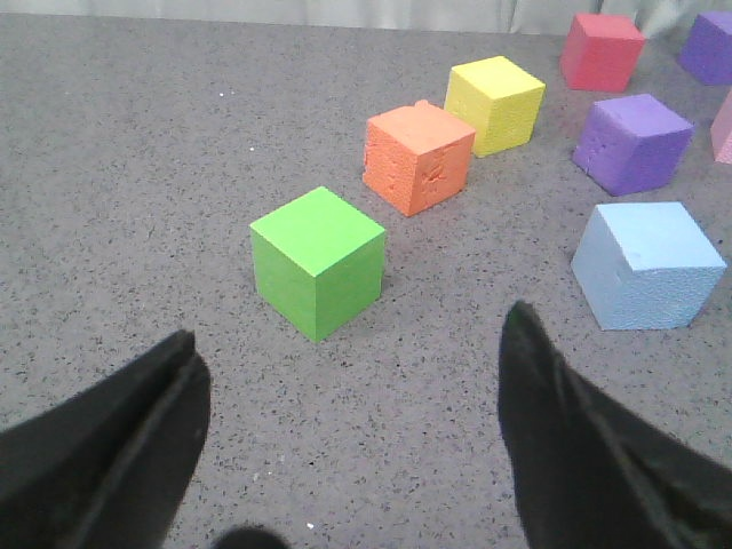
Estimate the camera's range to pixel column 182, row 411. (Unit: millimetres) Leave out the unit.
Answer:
98
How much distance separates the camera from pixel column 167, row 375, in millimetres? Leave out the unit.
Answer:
95
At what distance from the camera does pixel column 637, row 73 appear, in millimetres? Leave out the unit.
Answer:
656
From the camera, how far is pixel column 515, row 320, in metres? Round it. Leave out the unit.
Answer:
0.11
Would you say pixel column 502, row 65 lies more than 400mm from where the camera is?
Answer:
yes
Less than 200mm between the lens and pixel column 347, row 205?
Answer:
no
